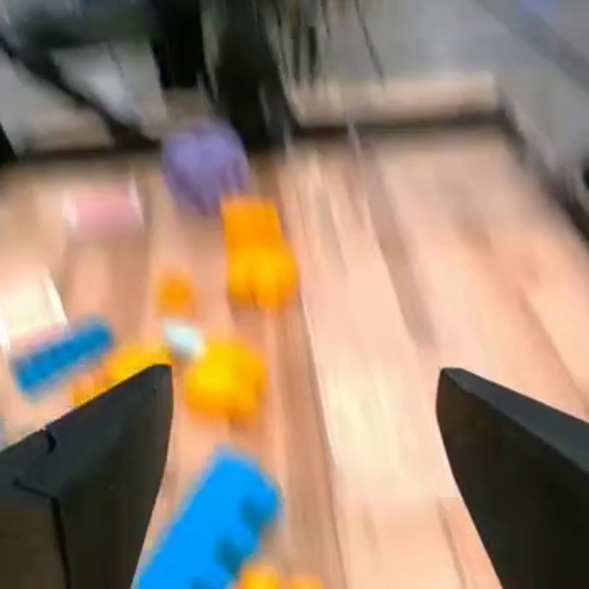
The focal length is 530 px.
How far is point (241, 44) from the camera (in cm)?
67.0
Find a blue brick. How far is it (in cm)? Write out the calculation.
Position in the image: (211, 540)
Opposite edges: (178, 513), (246, 559)
Apparent span = sqrt((246 - 178)**2 + (559 - 513)**2) = 82 px
True span ~ 5.6 cm
Distance from the camera = focal length * true span / apparent span = 530 * 5.6 / 82 = 36.2 cm
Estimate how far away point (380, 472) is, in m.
0.42
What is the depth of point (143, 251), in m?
0.63
